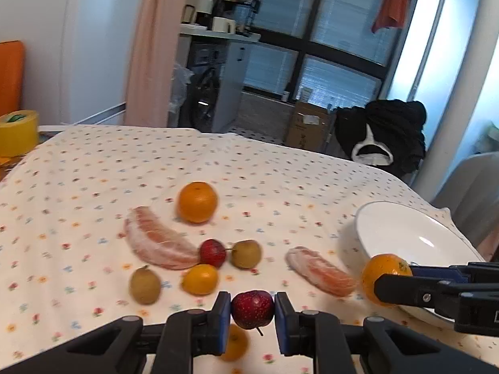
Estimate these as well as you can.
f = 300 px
Q1. width of the orange located at 198,198 in cm?
A1. 4.0

Q2. Could you work out the distance between the red fruit located at 211,251 and the orange located at 198,198 in cm?
A2. 6.4

Q3. Please determine how far apart the cloth located at 40,267 and the peeled citrus segment located at 156,243 are. Give it in cm.
A3. 10.6

